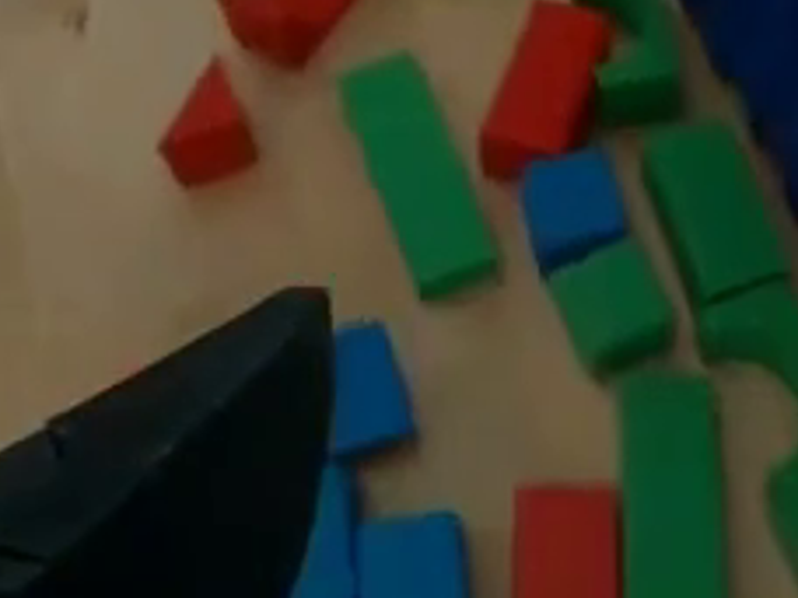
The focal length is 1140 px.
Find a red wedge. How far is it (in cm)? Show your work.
Pixel: (208, 131)
Opposite edges: (160, 145), (243, 109)
Span in pixels = √((243 - 160)² + (145 - 109)²) = 90 px
Actual span ≈ 3.0 cm
Depth = focal length × actual span / span in pixels = 1140 × 3.0 / 90 = 38.0 cm
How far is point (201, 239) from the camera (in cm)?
39.9
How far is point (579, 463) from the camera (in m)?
0.360
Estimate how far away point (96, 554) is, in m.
0.064
